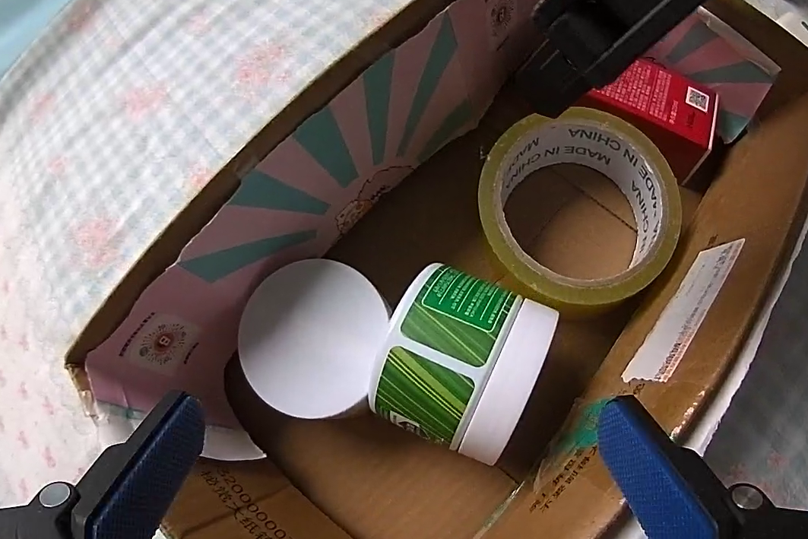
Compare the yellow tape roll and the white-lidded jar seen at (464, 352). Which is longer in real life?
the yellow tape roll

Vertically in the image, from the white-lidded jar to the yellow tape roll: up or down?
up

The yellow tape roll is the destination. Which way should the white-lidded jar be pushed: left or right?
right

